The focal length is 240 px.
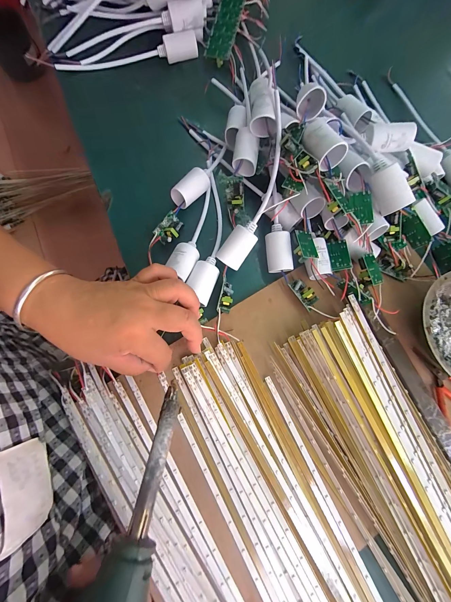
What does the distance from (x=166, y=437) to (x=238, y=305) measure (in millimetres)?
146

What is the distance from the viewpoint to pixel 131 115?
388 mm

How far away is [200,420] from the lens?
0.242 metres

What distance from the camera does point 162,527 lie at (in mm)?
219

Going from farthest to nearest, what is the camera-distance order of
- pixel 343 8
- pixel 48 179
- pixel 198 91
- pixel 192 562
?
1. pixel 48 179
2. pixel 343 8
3. pixel 198 91
4. pixel 192 562

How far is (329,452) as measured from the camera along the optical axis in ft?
0.790

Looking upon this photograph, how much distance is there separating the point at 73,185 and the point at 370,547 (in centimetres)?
128.6

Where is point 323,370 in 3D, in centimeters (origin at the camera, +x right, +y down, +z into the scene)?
(10.1, 7.2, 25.2)

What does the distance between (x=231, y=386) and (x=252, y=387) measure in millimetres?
23

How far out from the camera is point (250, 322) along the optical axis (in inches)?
10.73

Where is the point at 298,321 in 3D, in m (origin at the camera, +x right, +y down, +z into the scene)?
(0.082, 0.023, 0.276)

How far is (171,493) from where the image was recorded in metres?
0.226

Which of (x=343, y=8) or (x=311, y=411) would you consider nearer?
(x=311, y=411)

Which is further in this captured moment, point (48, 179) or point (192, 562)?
point (48, 179)

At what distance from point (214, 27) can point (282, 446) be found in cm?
54.1

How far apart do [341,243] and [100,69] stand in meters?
0.398

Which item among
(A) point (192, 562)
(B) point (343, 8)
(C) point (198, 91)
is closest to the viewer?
(A) point (192, 562)

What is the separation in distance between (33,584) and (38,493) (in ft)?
0.158

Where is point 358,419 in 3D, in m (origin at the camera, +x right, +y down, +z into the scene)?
(0.130, 0.116, 0.239)

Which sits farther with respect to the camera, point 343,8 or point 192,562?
point 343,8

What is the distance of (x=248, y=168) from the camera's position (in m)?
0.283

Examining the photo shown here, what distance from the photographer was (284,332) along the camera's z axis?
0.896 feet

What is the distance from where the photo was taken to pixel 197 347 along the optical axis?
0.775 feet
